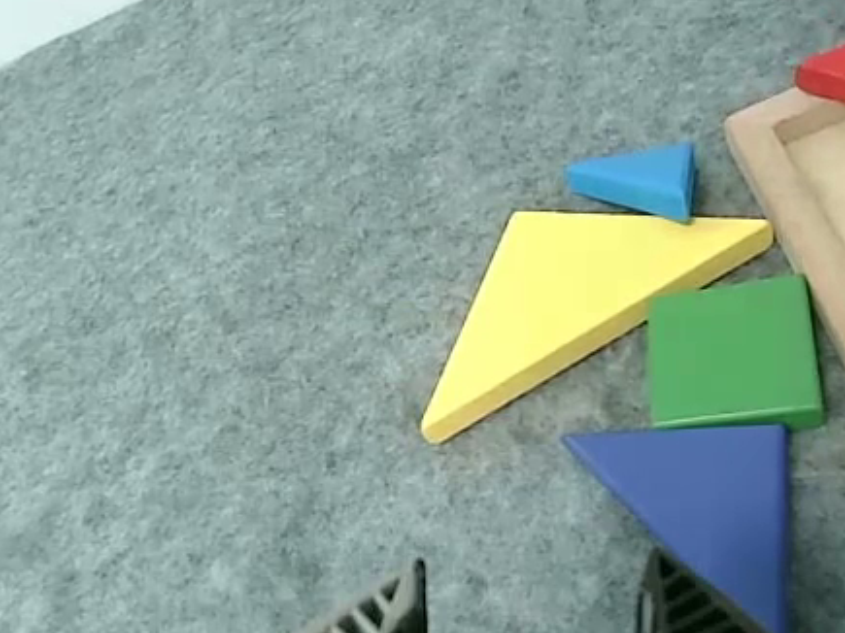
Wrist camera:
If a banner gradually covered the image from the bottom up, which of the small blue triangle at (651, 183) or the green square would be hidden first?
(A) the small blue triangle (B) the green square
B
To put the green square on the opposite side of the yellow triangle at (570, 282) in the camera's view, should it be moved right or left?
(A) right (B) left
B
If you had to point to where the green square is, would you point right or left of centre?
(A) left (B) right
B
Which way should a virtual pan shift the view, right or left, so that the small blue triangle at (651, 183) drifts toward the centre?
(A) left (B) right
B
